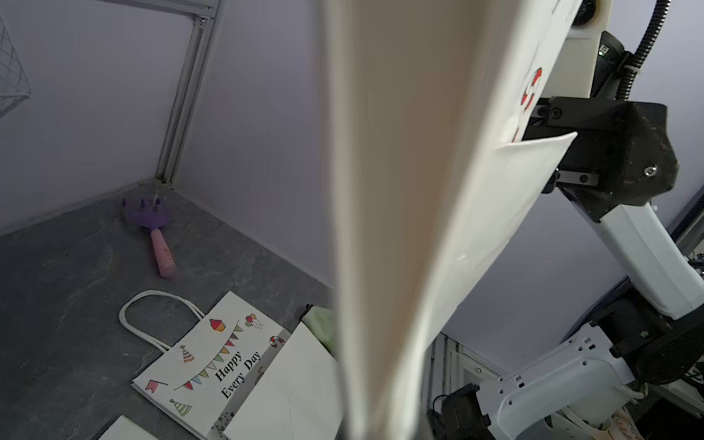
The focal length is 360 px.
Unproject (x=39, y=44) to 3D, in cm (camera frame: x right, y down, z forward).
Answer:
(-43.3, -23.1, 50.6)

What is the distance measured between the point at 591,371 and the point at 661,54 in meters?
0.510

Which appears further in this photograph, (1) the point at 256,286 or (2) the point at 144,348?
(1) the point at 256,286

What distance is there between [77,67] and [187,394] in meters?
0.491

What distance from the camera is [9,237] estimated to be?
0.591 metres

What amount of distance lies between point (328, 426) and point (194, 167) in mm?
605

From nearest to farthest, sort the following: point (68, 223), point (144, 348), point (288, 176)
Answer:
point (144, 348)
point (68, 223)
point (288, 176)

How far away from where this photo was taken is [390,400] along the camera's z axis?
0.081m

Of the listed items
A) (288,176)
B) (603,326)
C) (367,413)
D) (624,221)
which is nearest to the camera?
(367,413)

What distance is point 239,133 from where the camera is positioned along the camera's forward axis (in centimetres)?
81.0

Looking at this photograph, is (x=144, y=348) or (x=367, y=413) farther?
(x=144, y=348)

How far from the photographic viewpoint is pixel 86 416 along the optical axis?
461 mm

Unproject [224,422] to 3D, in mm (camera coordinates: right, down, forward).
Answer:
(-167, 248, 515)

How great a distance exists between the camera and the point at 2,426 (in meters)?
0.423

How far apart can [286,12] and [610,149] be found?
2.158ft

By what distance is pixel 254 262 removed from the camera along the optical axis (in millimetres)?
785

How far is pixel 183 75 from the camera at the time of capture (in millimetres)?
777

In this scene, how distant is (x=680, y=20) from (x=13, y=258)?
110.5 centimetres

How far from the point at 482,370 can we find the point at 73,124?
36.20 inches

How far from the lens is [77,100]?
598 mm

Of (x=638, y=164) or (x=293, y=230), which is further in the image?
(x=293, y=230)

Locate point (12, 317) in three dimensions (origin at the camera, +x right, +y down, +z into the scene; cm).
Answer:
(-43.9, 11.5, 50.7)

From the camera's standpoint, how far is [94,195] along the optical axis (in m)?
0.736
